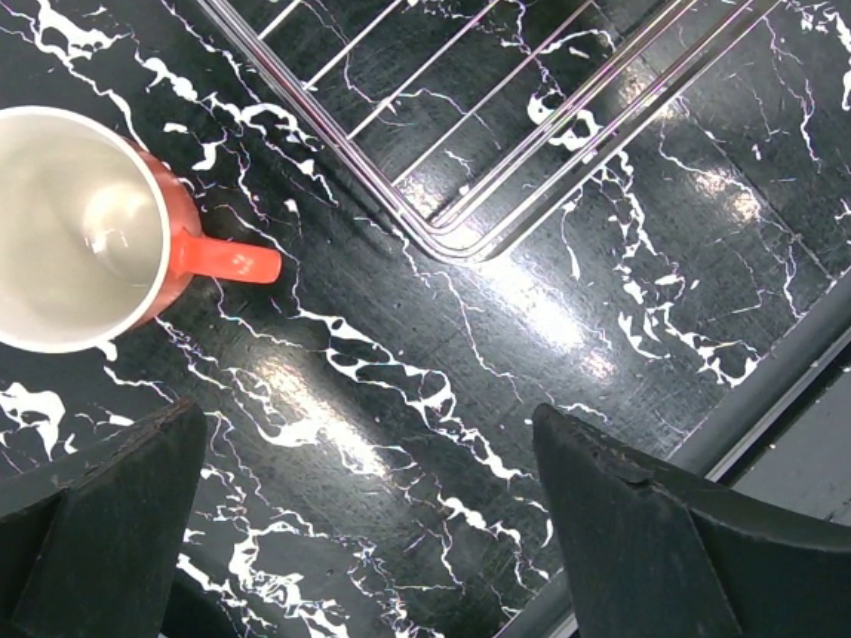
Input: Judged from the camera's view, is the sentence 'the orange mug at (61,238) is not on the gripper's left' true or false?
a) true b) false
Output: b
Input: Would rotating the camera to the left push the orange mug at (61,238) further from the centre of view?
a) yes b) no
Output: b
